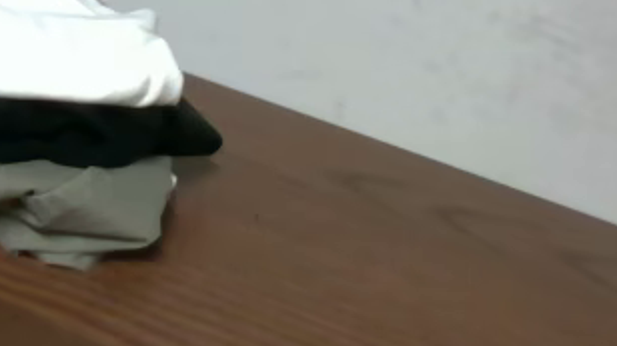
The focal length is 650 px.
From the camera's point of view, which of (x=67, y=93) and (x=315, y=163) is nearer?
(x=67, y=93)

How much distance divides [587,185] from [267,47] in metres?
0.324

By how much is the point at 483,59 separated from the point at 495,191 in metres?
0.121

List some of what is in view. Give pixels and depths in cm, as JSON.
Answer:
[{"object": "beige cloth", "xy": [33, 203], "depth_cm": 32.5}]

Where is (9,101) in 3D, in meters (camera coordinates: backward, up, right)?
(-0.318, 0.032, -0.136)

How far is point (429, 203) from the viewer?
53.5cm

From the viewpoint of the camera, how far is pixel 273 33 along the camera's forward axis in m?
0.603

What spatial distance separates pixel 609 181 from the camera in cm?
58.6

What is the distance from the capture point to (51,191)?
32.6 cm

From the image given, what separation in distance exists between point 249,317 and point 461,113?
0.321 metres

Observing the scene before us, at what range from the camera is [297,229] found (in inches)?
17.69

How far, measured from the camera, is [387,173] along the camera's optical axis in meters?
0.563

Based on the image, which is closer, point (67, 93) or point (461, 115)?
point (67, 93)

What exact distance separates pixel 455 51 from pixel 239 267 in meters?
0.294

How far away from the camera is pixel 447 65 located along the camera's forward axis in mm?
578

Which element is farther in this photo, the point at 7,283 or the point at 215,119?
the point at 215,119

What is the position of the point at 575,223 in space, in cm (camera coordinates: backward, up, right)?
(-58.2, -4.6, 24.9)

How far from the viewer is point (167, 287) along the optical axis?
364mm
